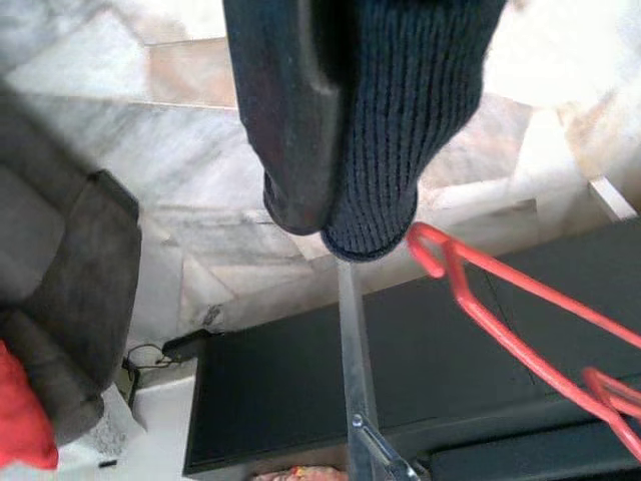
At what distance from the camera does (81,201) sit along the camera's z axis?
0.650 metres

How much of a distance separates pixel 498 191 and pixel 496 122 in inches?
6.83

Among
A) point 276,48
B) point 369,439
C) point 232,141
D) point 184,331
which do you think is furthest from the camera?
point 184,331

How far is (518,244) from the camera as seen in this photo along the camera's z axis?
1.009 meters

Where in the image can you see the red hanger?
(512,343)

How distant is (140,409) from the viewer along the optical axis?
121.1 cm

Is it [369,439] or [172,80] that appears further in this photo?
[172,80]

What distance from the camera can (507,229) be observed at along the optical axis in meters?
0.970

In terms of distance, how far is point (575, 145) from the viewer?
81.9 cm

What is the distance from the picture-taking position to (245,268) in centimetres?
99.7

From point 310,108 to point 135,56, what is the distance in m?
0.695

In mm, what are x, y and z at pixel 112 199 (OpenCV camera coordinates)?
(-386, -87, 745)

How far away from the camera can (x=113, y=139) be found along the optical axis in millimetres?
733

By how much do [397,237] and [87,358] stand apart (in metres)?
0.576

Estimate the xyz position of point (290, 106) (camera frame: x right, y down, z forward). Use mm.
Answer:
(-6, -29, 82)

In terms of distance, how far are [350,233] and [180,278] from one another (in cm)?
98.6

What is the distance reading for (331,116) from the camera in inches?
3.17

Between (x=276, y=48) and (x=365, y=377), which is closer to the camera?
(x=276, y=48)
